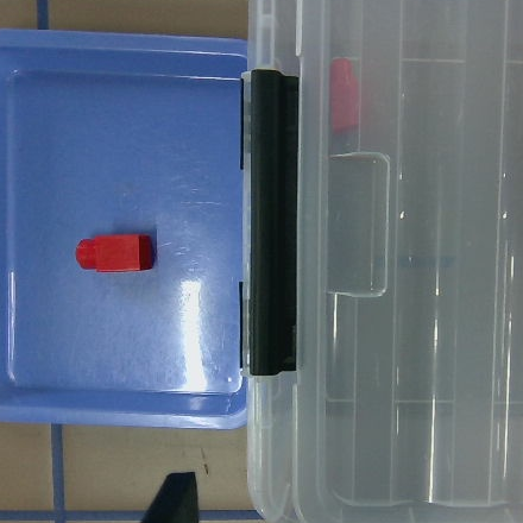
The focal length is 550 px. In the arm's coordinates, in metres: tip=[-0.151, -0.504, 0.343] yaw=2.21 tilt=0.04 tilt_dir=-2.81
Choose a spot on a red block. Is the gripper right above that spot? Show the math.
Red block: pixel (107, 253)
Where the gripper would land: (336, 315)
Offset right in the image: about -0.192 m
Offset up in the image: about 0.058 m
Image right, in the arm's axes = (cos(yaw), sin(yaw)) = (cos(2.21), sin(2.21)) = (-0.597, 0.803)
Image up, in the arm's axes = (-sin(yaw), cos(yaw)) = (-0.803, -0.597)
Move = offset right * image right + offset up * image up = -0.192 * (-0.597, 0.803) + 0.058 * (-0.803, -0.597) = (0.068, -0.189) m
Target = tip + move = (-0.151, -0.504) + (0.068, -0.189) = (-0.083, -0.693) m
Distance to move = sqrt(0.068^2 + (-0.189)^2) = 0.201 m
Lined up (within 0.02 m)? 0.201 >= 0.02, so no
